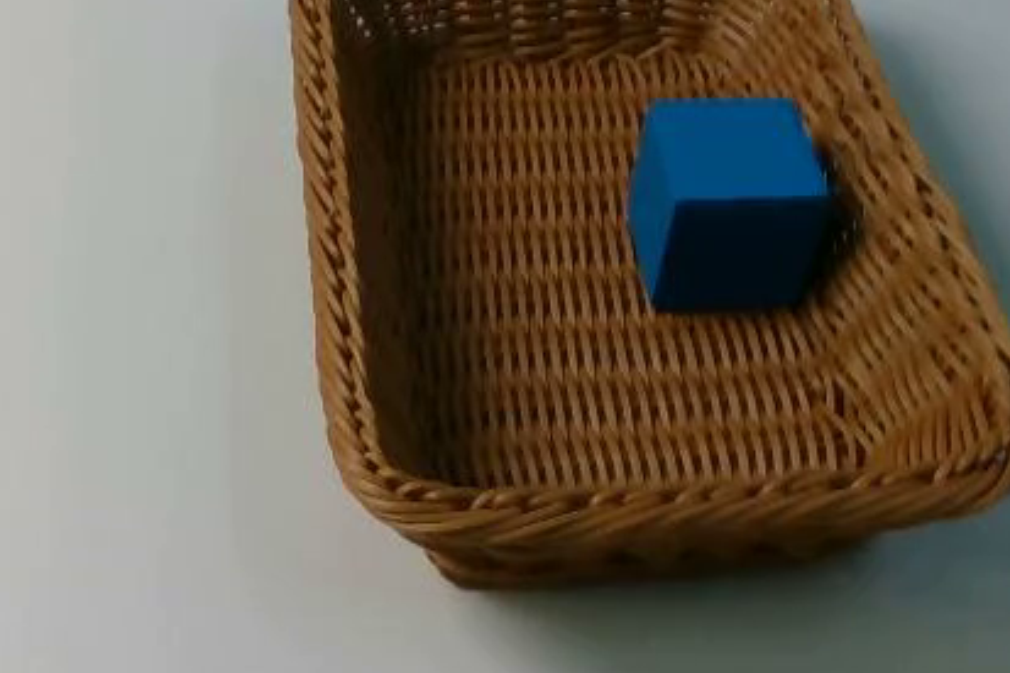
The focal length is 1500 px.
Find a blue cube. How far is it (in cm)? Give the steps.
Position in the image: (732, 201)
Opposite edges: (731, 99), (731, 312)
Apparent span = 312 - 99 = 213 px
Physical span ~ 7.2 cm
Distance from the camera = focal length * physical span / apparent span = 1500 * 7.2 / 213 = 50.7 cm
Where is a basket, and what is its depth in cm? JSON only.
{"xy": [661, 517], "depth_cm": 39.7}
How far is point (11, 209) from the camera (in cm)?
56.9
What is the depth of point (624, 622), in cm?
45.2
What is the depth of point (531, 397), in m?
0.496
